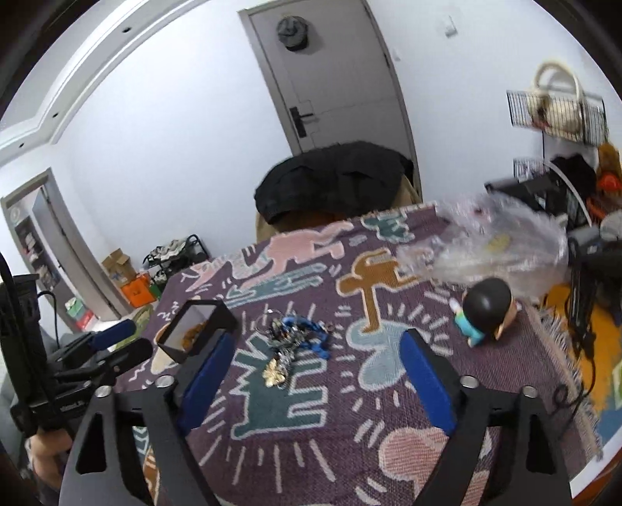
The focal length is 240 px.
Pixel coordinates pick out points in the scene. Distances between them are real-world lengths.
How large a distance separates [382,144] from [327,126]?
419 millimetres

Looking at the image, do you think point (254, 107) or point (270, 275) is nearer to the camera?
point (270, 275)

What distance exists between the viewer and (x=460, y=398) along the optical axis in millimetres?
60

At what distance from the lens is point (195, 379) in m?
0.073

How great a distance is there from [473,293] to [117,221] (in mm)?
2746

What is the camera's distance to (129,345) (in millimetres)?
137

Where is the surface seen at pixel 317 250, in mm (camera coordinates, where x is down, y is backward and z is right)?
(-6, -533, 15)

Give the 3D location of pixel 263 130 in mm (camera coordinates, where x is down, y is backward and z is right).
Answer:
(-882, -1538, -339)

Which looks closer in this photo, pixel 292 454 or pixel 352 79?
pixel 292 454

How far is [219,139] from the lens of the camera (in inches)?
61.36

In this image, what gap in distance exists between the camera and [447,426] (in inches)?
2.13

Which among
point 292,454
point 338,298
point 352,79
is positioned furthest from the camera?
point 352,79

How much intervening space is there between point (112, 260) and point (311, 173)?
8.441 ft

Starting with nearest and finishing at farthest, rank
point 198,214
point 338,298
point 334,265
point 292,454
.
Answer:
point 292,454 < point 338,298 < point 334,265 < point 198,214

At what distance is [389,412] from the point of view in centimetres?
20.5

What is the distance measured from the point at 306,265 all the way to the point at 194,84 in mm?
1740

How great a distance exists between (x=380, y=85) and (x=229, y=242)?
175.7 cm

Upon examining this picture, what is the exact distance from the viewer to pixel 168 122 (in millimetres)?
1438

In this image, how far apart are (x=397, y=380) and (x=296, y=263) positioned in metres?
0.331

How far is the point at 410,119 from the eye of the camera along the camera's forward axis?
4.656ft

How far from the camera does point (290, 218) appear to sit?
2.465ft

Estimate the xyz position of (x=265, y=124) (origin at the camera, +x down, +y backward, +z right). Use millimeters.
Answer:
(-915, -1516, -323)
